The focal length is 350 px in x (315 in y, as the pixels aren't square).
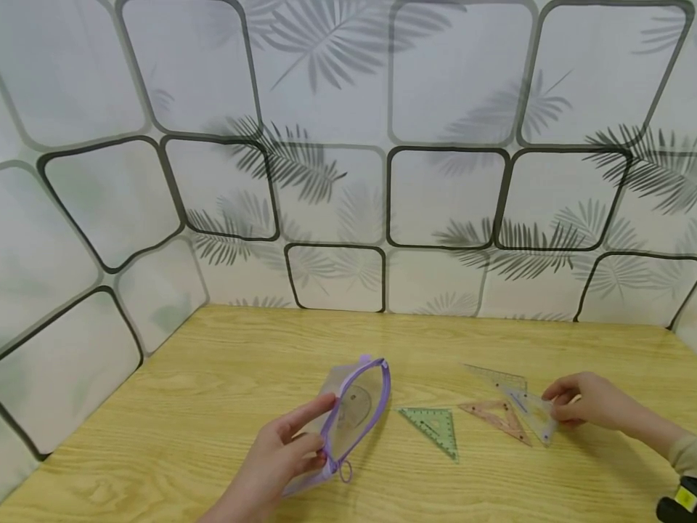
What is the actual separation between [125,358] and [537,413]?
0.65 meters

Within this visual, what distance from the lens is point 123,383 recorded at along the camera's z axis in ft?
1.99

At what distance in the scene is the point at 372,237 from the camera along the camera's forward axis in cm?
63.0

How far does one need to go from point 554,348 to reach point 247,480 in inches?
21.75

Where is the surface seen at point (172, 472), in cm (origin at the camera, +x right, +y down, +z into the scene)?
(-21.7, 29.2, 46.5)

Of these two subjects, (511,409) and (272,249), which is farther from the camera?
(272,249)

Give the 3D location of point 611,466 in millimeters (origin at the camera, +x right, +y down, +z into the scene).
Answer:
(339, 295, 414)

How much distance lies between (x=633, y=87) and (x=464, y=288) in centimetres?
43.5

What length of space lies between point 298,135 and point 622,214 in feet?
1.84

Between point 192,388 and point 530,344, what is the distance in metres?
0.60

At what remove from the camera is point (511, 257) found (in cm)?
61.8

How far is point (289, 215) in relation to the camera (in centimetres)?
62.9

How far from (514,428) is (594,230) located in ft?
1.28

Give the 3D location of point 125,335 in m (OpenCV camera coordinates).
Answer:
(-0.348, 0.129, 0.595)

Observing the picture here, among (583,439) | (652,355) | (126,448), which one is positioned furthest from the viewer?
(652,355)

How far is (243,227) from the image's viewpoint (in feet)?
2.18

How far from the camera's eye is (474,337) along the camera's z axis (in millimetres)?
654

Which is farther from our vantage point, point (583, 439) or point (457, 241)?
point (457, 241)

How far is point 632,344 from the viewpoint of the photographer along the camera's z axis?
23.99 inches

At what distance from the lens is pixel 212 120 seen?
1.878ft

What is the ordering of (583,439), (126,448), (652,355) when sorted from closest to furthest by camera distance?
(583,439) → (126,448) → (652,355)

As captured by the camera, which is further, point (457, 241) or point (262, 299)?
point (262, 299)

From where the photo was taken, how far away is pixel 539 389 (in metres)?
0.53
